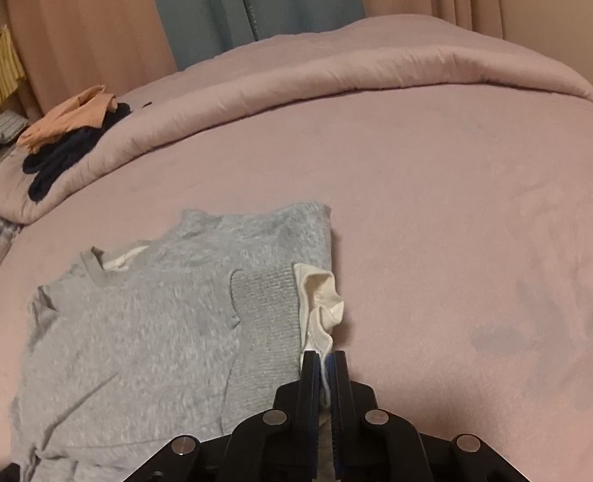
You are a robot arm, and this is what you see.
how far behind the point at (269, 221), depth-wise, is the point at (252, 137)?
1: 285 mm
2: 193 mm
2: 193 mm
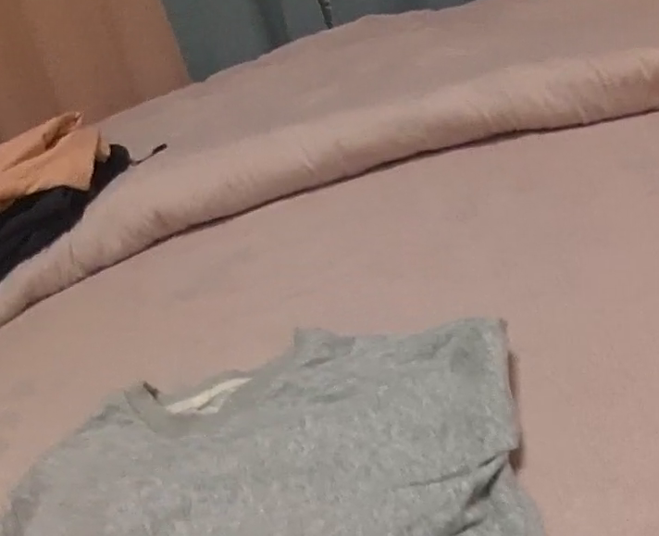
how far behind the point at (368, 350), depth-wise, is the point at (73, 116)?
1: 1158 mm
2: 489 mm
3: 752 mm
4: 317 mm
2: 489 mm
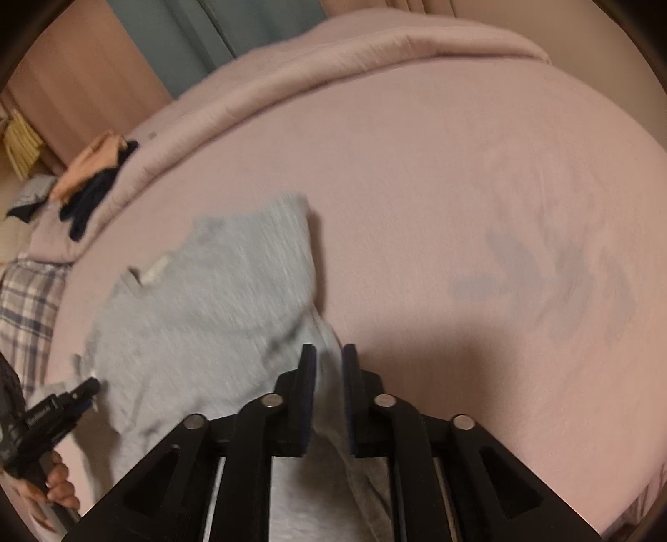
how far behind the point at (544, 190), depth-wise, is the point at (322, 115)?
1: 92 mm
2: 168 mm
2: 168 mm
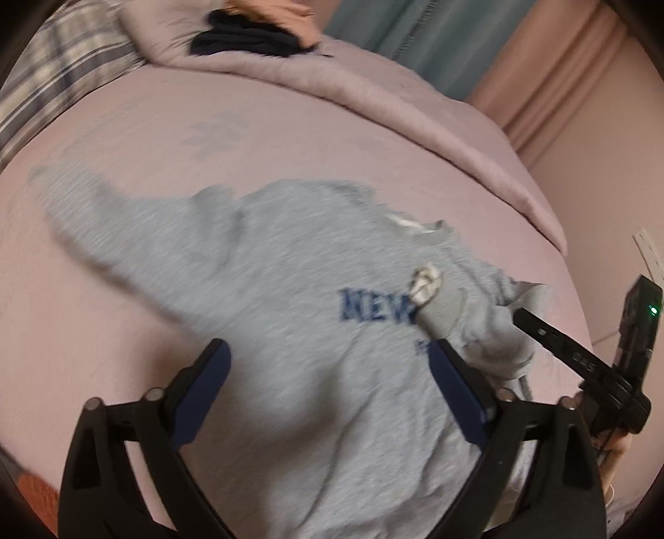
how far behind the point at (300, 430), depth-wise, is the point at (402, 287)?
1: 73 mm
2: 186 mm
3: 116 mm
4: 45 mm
3: 116 mm
